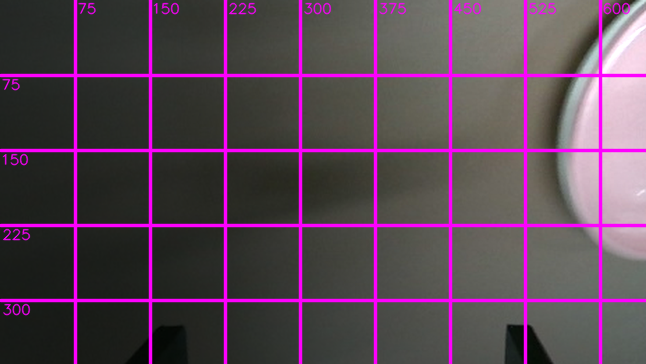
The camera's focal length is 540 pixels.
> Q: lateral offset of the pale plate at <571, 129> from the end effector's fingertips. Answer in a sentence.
That's 12.5 centimetres to the right.
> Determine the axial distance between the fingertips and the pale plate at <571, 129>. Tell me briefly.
16.7 centimetres or so.
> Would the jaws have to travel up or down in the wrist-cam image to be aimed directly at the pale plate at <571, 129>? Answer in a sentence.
Go up.
